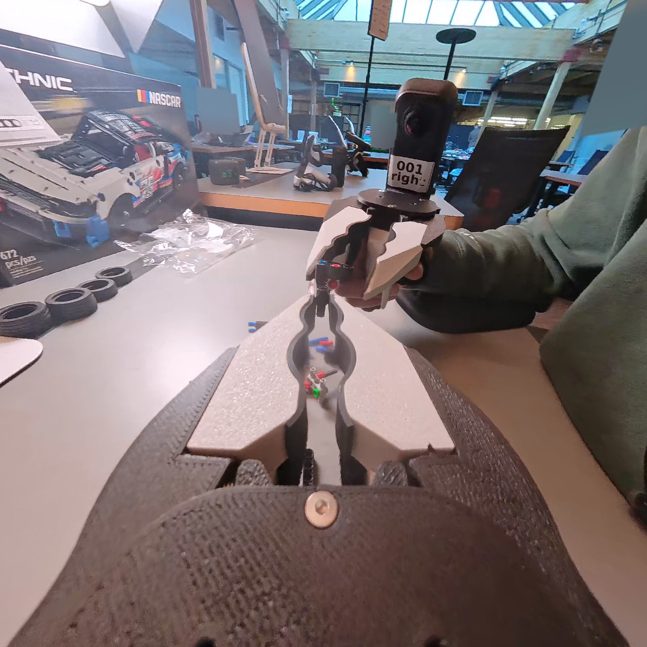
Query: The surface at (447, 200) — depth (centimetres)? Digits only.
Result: 123.8
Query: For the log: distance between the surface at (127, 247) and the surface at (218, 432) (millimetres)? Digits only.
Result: 539
